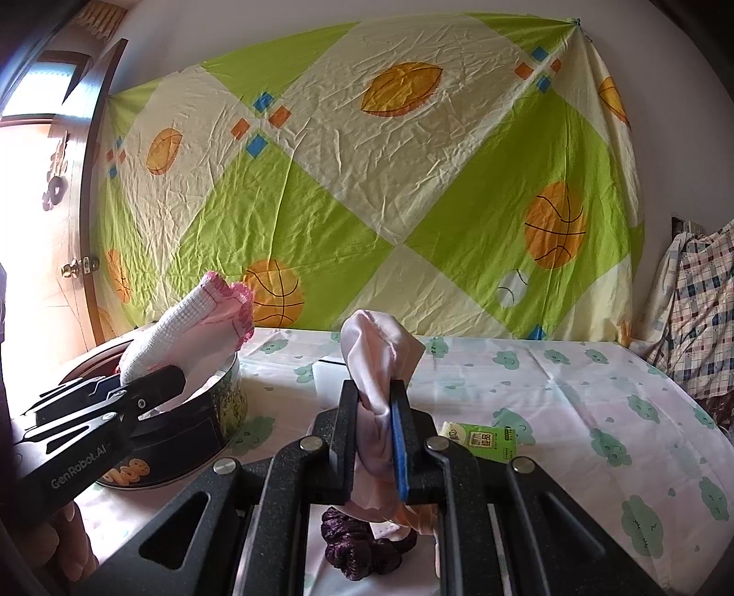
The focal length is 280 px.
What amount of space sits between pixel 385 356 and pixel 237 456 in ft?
0.65

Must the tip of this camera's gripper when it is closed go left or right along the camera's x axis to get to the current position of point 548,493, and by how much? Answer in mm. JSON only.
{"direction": "right", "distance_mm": 43}

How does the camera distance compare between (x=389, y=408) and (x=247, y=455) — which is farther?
(x=247, y=455)

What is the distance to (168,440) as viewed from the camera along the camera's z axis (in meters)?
0.17

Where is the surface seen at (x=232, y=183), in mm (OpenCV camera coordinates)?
(-267, -257, 458)

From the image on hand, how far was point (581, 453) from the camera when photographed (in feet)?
0.62

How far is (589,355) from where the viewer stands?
38.1 centimetres

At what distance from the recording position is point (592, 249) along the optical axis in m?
0.40

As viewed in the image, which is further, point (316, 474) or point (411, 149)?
point (411, 149)

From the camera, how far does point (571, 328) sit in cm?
44.8

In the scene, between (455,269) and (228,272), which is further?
(228,272)

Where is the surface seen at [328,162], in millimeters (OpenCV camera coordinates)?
(-71, -262, 425)

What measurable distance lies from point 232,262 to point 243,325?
0.43 meters

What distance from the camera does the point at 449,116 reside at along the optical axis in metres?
0.37

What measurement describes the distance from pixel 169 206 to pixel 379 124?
49.3 centimetres

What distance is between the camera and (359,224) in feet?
1.49

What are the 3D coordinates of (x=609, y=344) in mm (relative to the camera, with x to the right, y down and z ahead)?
(476, 58, 409)

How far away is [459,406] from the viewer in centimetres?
29.6

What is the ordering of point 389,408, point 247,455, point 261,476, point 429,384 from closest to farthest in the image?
point 261,476 < point 389,408 < point 247,455 < point 429,384

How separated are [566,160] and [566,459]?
0.48 metres

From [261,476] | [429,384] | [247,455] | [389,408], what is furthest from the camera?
[429,384]

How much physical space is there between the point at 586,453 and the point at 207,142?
78.3 cm

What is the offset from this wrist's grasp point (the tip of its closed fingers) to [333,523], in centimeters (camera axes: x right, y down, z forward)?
(-2.3, 8.7, 0.4)

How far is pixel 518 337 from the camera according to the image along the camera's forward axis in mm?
480

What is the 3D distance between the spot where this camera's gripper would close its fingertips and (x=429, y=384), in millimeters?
236

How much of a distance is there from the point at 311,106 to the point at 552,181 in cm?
45.1

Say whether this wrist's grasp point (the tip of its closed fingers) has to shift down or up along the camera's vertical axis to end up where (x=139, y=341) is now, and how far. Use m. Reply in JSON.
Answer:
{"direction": "up", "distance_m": 0.022}
